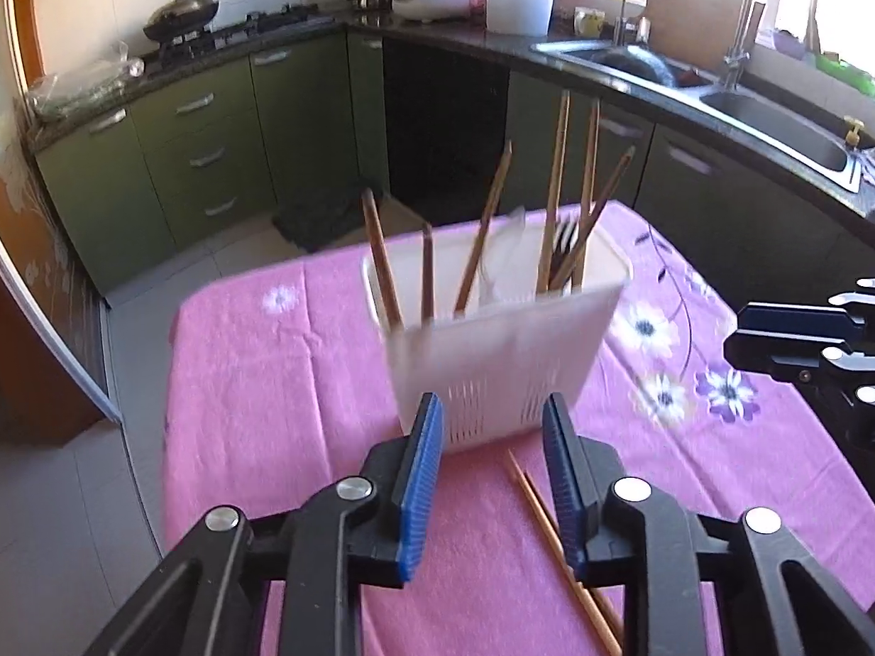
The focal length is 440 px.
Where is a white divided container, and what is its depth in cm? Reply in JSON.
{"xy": [496, 362], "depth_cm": 24.4}
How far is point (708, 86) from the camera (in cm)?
88.5
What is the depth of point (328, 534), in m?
0.067
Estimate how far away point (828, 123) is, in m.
0.831
